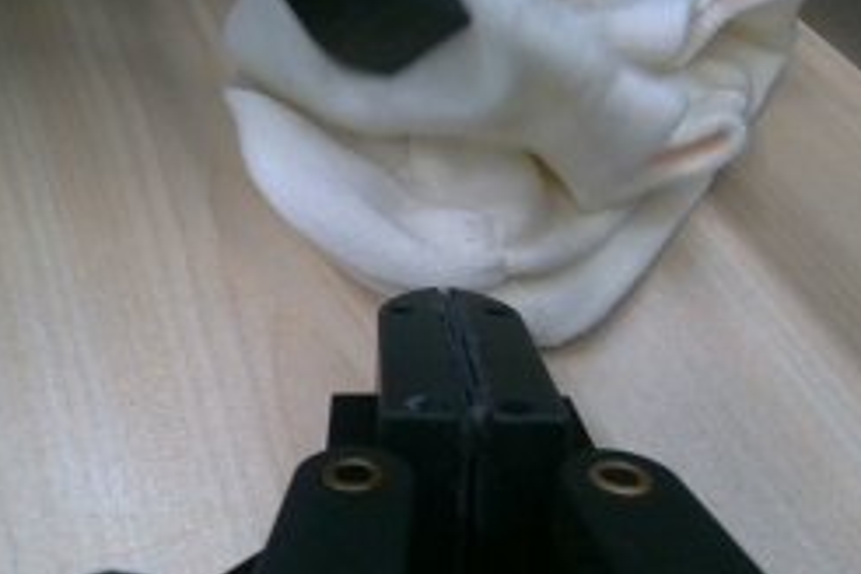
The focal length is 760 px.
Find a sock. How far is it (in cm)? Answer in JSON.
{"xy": [502, 173], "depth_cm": 12.8}
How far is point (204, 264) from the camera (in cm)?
15.0
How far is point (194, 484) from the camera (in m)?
0.128
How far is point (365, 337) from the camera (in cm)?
13.8
